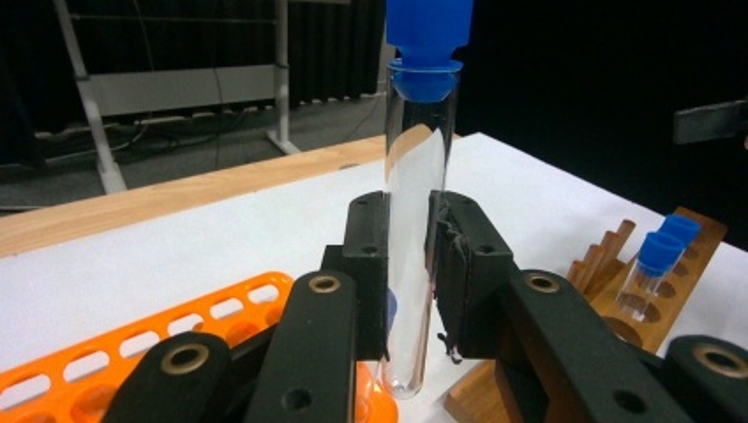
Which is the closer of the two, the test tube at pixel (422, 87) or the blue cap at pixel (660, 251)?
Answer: Comparing how far the test tube at pixel (422, 87) and the blue cap at pixel (660, 251) are from the camera, the nearer is the test tube.
